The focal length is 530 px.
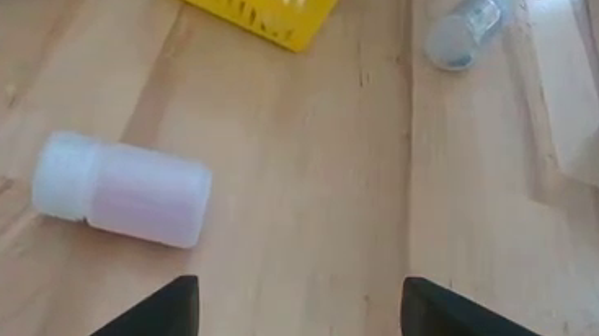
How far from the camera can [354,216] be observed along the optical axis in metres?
0.25

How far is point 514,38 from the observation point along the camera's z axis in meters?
0.38

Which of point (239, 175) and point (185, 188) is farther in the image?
point (239, 175)

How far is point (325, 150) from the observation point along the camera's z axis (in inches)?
10.36

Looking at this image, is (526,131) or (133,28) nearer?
(133,28)

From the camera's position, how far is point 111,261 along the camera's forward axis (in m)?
0.20

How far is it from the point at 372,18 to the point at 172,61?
0.14 metres

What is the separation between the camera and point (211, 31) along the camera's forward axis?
287mm

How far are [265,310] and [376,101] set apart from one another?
14.1 cm

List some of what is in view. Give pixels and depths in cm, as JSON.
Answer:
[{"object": "pink fill", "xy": [123, 190], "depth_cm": 18.5}]

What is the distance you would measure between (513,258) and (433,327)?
18.8 cm

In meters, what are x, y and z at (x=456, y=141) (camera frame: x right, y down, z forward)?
(0.085, -0.014, 0.298)

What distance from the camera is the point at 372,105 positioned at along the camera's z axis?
294 millimetres

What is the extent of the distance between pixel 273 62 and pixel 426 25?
122 millimetres

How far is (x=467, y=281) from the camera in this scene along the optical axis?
0.802 ft

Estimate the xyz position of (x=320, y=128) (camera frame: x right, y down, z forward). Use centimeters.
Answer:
(1.0, -2.0, 27.1)

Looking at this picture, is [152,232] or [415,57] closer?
[152,232]

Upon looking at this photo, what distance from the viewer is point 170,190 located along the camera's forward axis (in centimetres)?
19.0
